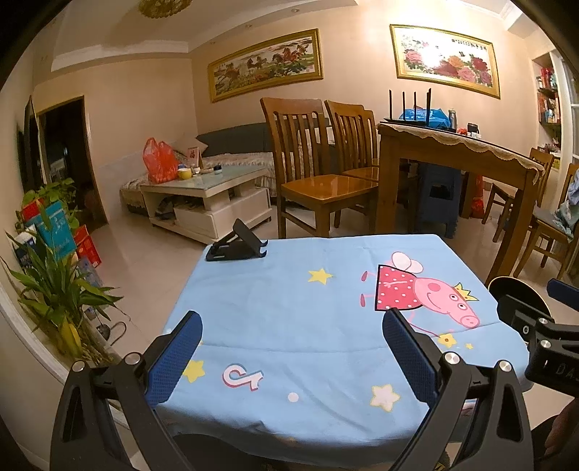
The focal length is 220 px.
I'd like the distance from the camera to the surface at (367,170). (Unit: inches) The depth is 56.5 in.
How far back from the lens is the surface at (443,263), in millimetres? Its depth is about 434 mm.
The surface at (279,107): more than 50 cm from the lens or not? Yes.
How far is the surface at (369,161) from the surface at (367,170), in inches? That's roughly 9.1 in.
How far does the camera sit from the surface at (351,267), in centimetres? Around 45.4 cm.
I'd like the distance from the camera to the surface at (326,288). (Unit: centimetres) Looks like 40.4 cm.
